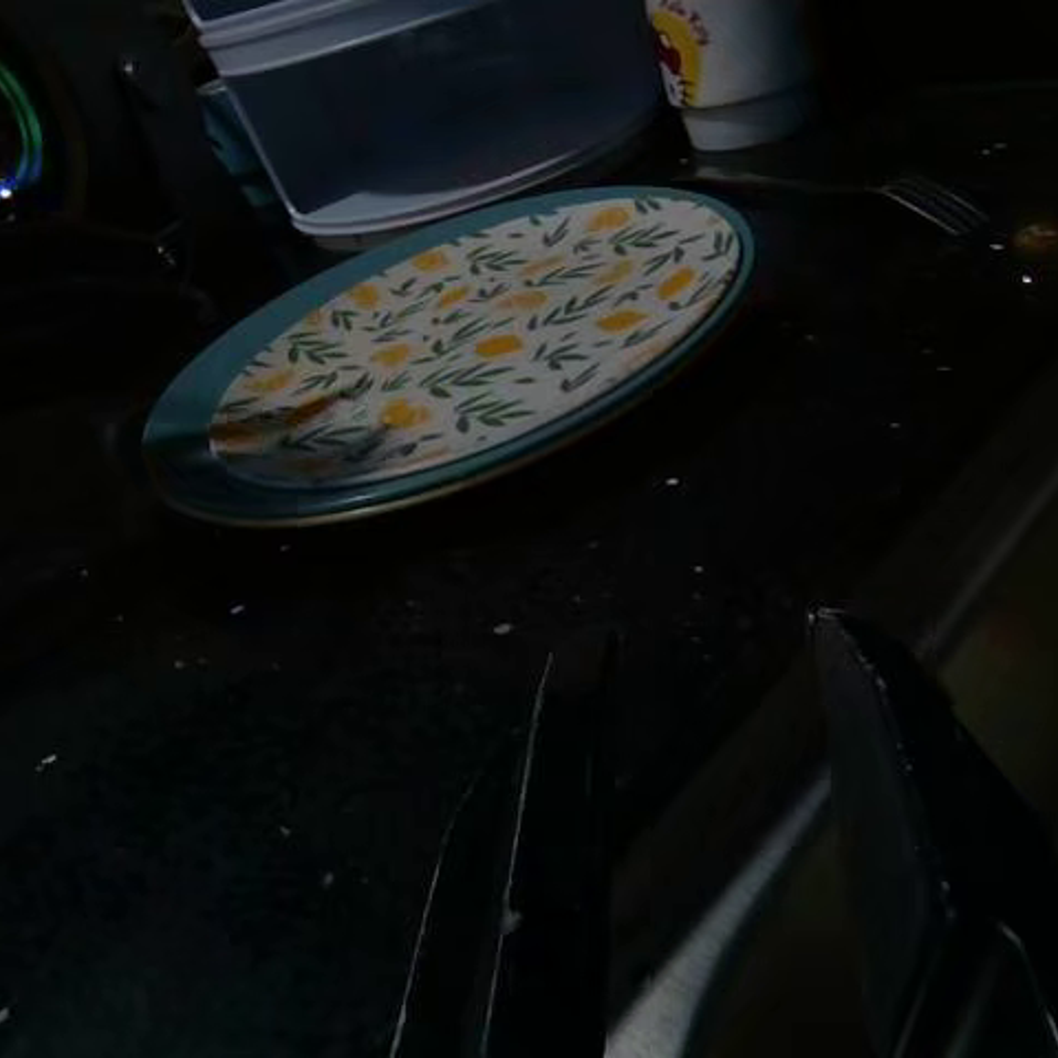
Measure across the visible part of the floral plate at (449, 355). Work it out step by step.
True size ≈ 20.3 cm
Edge pixels: (158, 477), (748, 232)
Apparent size = √((748 − 158)² + (477 − 232)²) = 639 px
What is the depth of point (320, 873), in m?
0.160
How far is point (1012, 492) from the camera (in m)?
0.243
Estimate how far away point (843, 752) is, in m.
0.095
